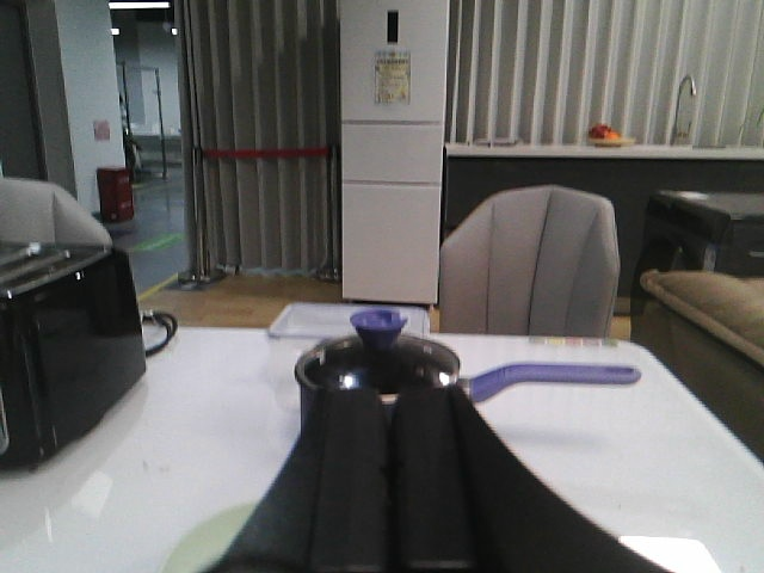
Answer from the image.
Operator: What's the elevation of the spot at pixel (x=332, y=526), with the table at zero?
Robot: about 284 mm
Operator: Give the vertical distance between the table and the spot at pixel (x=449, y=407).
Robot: about 284 mm
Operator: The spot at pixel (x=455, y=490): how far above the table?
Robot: about 282 mm
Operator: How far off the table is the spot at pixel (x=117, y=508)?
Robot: about 0 mm
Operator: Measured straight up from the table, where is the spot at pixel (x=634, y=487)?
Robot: about 0 mm
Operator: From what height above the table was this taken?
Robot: about 334 mm
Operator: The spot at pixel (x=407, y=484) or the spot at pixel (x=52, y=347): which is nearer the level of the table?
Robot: the spot at pixel (x=52, y=347)
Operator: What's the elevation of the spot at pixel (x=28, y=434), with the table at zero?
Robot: about 46 mm
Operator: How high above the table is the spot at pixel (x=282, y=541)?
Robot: about 284 mm
